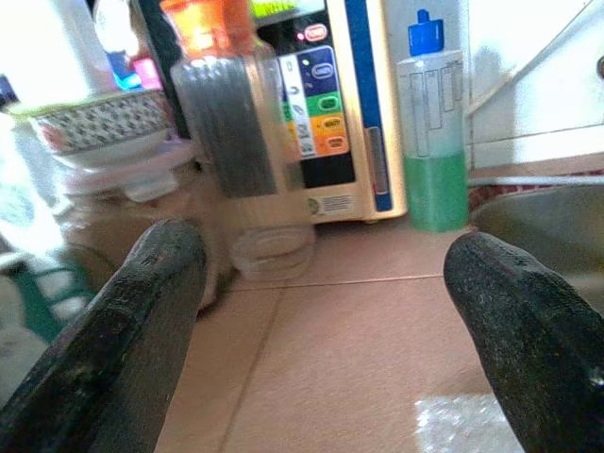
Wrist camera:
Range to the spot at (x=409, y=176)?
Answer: The depth is 38.2 cm.
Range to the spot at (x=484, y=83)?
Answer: The depth is 49.7 cm.
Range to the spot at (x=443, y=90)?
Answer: The depth is 33.6 cm.
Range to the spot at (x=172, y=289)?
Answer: The depth is 7.7 cm.
